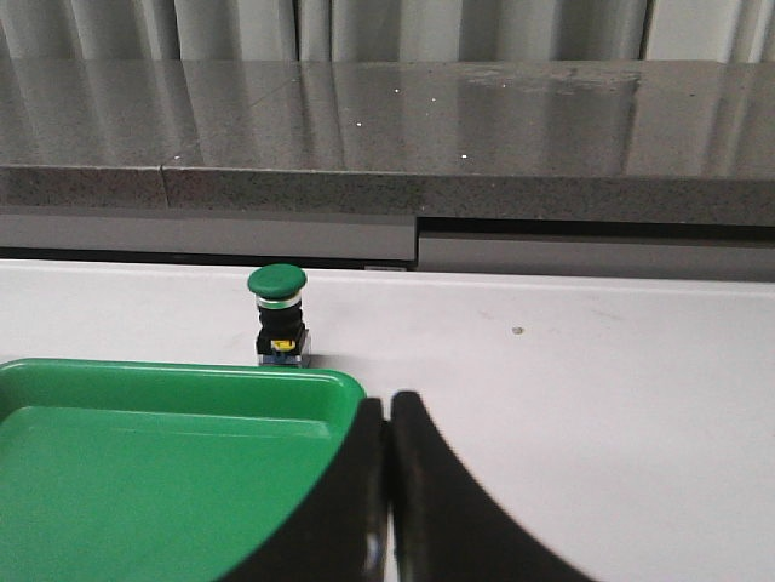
Prompt: Describe the move, relative to the hand, that would put the fingertips at the green tray at pixel (147, 472). [m] Round it.
Response: 0.14m left, then 0.15m down, then 0.18m forward

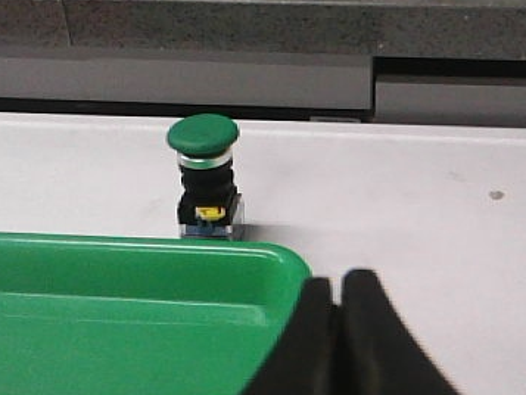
Prompt: Describe the move, relative to the hand, that would put the fingertips at the green tray at pixel (44, 367). [m] Round it.
Response: 0.14m left, then 0.15m down, then 0.18m forward

